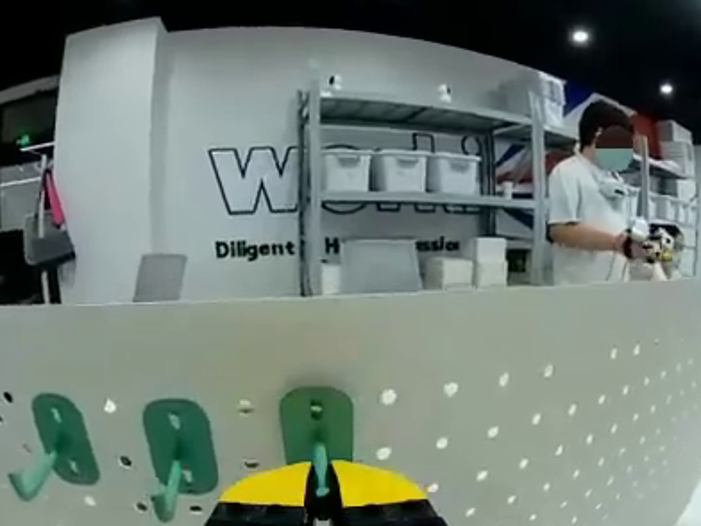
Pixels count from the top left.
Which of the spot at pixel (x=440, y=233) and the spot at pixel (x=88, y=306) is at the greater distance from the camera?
the spot at pixel (x=440, y=233)
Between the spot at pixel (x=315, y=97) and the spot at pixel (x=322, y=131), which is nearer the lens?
the spot at pixel (x=315, y=97)
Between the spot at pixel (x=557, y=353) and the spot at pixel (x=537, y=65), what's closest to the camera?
the spot at pixel (x=557, y=353)
